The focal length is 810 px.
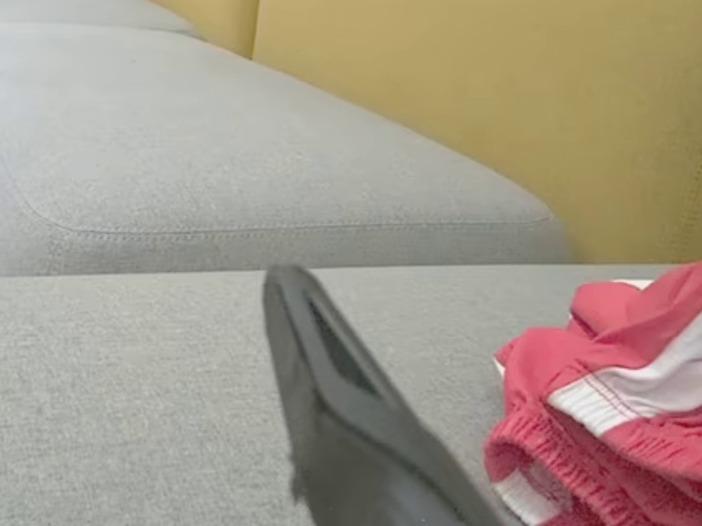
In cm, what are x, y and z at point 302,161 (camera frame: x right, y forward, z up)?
(-4.6, 80.0, 9.8)

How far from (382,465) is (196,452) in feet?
0.786

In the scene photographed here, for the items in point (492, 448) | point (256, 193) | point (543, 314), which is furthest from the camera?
point (256, 193)

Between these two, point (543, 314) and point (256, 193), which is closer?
point (543, 314)

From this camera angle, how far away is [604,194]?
2.988ft

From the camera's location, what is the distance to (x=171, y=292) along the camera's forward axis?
45.3 centimetres

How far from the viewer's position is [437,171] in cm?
87.0

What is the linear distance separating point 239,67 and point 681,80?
643 millimetres

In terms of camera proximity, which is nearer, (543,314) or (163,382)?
(163,382)

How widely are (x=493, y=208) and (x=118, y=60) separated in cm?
58.9

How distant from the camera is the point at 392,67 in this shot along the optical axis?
1.255 m

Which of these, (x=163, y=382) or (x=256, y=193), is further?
(x=256, y=193)

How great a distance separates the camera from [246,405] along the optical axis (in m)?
0.341

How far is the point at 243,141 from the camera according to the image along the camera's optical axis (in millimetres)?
817

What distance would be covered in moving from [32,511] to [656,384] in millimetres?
207

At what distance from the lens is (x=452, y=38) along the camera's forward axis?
1.134 metres

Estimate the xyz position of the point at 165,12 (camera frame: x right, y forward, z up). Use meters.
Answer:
(-0.474, 2.086, 0.666)

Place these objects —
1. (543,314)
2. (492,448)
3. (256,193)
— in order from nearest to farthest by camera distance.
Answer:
(492,448)
(543,314)
(256,193)

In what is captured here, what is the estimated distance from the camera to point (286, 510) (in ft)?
0.947

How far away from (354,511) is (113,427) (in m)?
0.245

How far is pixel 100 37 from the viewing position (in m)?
1.290

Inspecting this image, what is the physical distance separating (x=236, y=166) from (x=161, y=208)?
0.110 m

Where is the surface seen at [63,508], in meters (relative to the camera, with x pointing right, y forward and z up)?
(-0.093, 0.261, -0.083)
